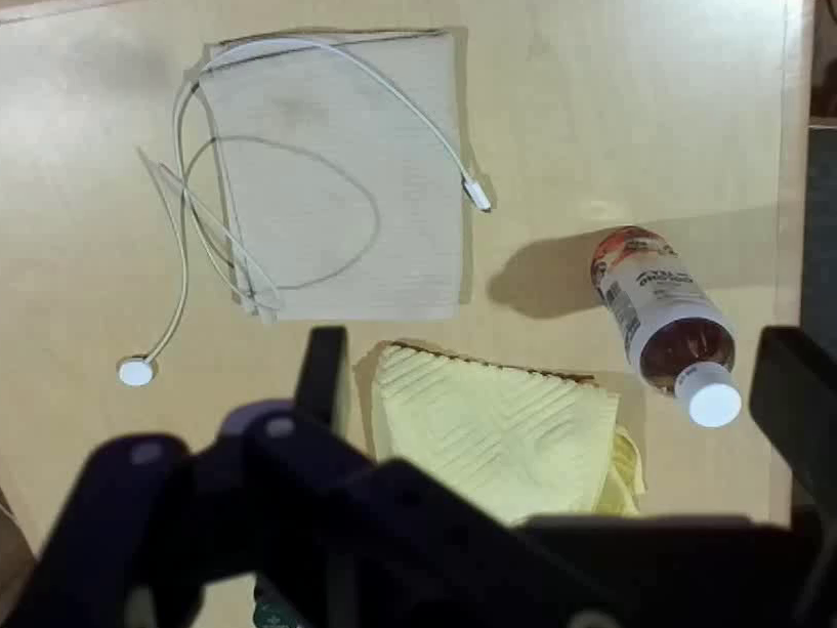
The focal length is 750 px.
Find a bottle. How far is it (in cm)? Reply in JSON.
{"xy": [677, 335], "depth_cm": 46.0}
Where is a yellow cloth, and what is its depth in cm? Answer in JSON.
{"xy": [508, 429], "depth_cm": 63.8}
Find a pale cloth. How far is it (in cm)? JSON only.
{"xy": [340, 178], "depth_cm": 57.8}
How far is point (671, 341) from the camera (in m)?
0.459
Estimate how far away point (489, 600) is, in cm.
7.4
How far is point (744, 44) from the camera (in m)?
0.536
